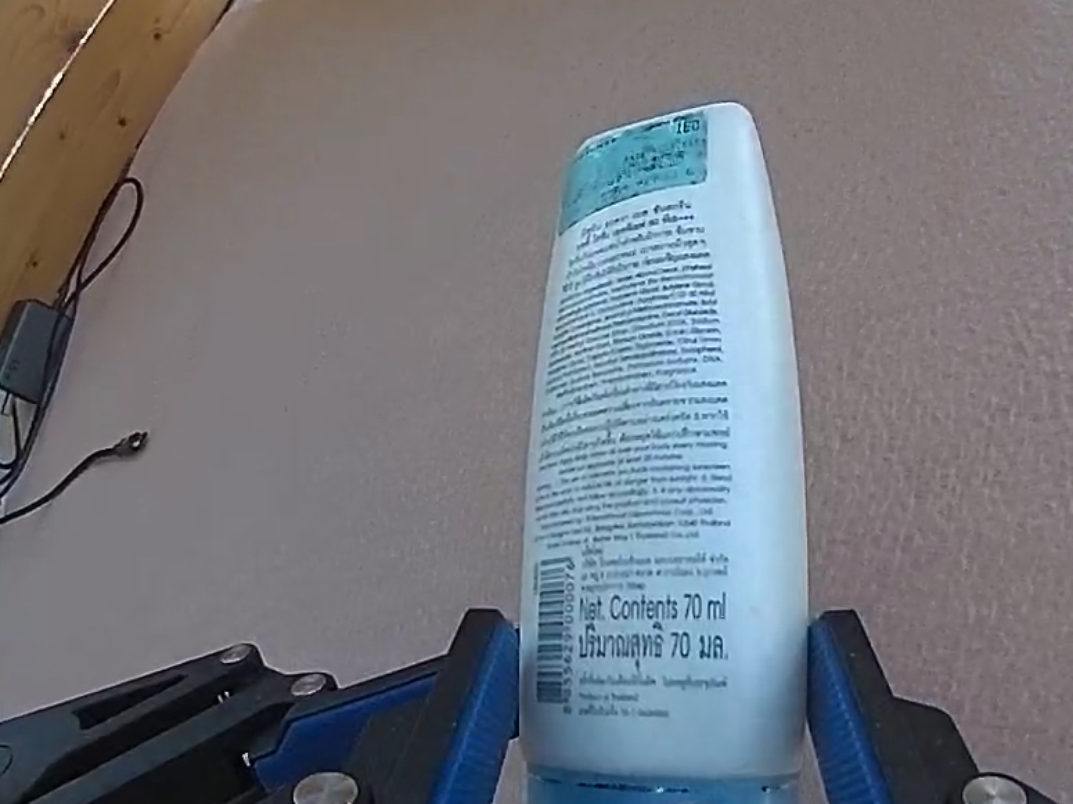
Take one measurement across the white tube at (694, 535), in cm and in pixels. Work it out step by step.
Physical size ≈ 4.2 cm
Edges: (525, 534), (805, 537)
Size in pixels = √((805 − 525)² + (537 − 534)²) = 280 px
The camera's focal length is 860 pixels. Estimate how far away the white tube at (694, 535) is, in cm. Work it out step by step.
Distance from the camera = focal length × physical size ÷ size in pixels = 860 × 4.2 ÷ 280 = 12.9 cm
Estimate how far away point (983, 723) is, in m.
0.169
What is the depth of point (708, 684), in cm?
10.9
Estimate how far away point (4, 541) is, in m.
0.443
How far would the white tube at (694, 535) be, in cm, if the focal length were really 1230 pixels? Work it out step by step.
Distance from the camera = focal length × physical size ÷ size in pixels = 1230 × 4.2 ÷ 280 = 18.4 cm
